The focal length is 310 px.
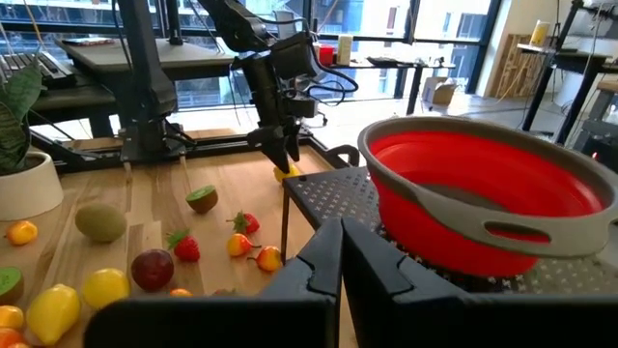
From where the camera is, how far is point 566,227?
171 mm

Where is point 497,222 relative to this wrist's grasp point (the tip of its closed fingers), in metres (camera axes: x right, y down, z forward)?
(0.091, 0.008, 0.065)

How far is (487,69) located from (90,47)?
16.695 feet

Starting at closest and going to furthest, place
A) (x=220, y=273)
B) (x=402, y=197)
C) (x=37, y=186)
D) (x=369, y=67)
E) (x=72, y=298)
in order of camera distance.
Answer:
1. (x=402, y=197)
2. (x=72, y=298)
3. (x=220, y=273)
4. (x=37, y=186)
5. (x=369, y=67)

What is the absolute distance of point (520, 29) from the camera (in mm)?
4416

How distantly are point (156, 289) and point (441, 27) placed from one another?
4867 millimetres

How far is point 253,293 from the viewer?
385mm

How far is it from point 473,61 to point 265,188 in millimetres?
5121

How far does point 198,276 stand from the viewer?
40.2 cm

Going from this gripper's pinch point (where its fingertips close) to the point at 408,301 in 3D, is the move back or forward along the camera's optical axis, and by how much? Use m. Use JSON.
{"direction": "back", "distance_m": 0.055}

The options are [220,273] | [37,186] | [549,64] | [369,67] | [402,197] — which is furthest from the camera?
[549,64]

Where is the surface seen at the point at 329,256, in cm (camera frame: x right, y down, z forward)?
(0.3, 2.0, 7.5)

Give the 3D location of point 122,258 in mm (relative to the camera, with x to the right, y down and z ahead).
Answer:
(-264, 114, 423)

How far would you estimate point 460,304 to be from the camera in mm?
36

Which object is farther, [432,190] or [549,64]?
[549,64]

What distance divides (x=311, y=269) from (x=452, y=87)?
15.592 ft

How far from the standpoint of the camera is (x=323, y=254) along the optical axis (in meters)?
0.076

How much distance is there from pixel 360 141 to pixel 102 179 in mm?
562

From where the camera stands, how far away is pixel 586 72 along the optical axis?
2531mm

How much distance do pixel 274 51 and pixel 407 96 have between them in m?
4.212

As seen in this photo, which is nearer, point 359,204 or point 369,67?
point 359,204

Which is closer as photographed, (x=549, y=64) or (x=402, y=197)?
(x=402, y=197)

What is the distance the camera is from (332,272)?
6.7cm

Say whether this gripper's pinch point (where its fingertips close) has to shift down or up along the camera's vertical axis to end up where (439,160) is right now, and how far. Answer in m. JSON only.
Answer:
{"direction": "up", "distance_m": 0.033}

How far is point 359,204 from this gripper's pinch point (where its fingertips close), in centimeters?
22.5

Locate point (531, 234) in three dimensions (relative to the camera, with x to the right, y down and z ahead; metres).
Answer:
(0.119, 0.033, 0.171)

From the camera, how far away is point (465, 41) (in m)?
4.525
